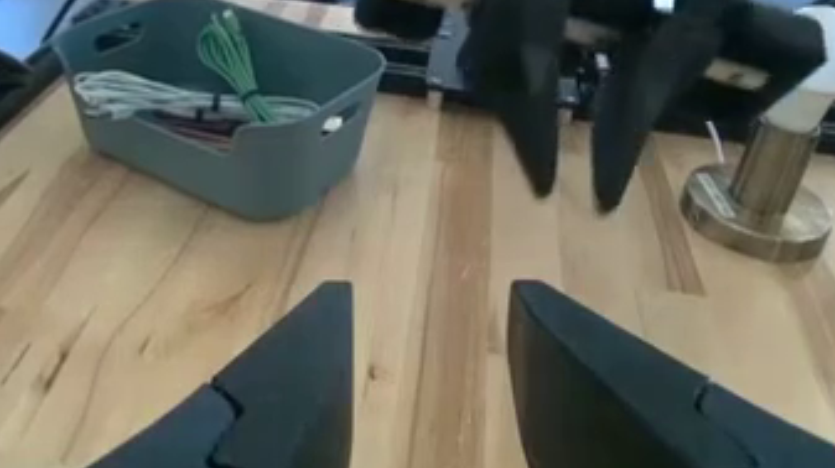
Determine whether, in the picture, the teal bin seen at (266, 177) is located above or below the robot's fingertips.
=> In the picture, the teal bin seen at (266, 177) is above the robot's fingertips.
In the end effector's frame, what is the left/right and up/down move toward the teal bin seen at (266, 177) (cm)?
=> The gripper should go 6.9 cm left and 10.7 cm down.
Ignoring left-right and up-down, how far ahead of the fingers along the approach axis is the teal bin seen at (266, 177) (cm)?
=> I'd say 36.2 cm.
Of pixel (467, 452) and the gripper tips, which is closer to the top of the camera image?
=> The gripper tips are nearer the top of the camera image than pixel (467, 452).
